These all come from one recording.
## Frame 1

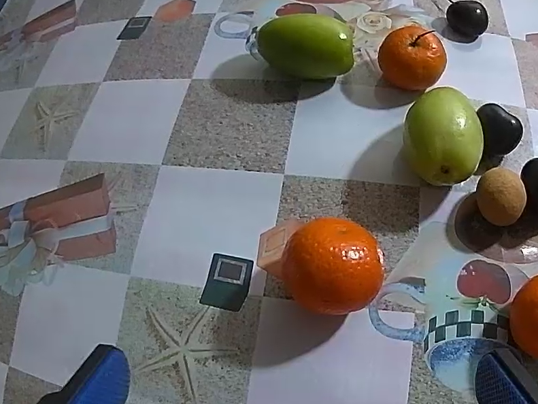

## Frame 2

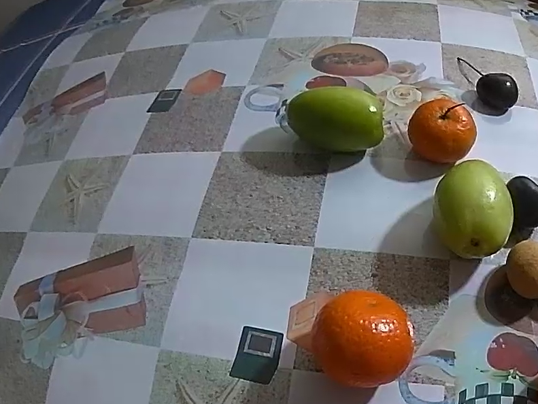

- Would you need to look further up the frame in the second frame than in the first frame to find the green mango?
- no
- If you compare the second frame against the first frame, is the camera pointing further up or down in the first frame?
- down
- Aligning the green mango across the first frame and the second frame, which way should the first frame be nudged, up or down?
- down
